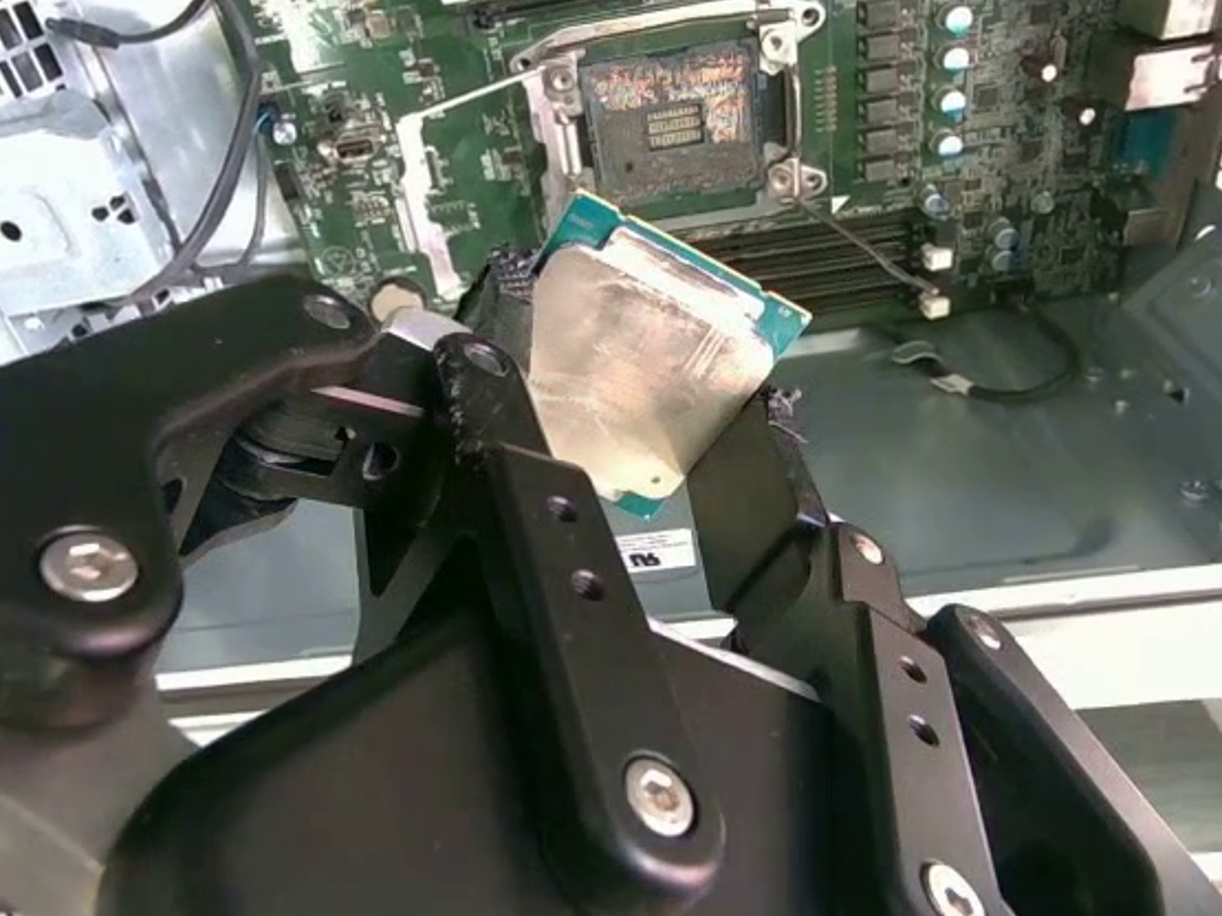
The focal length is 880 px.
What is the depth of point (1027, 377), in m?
0.305
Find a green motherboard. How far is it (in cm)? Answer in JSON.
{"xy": [734, 67], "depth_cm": 28.6}
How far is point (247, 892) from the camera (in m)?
0.051
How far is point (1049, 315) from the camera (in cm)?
32.4
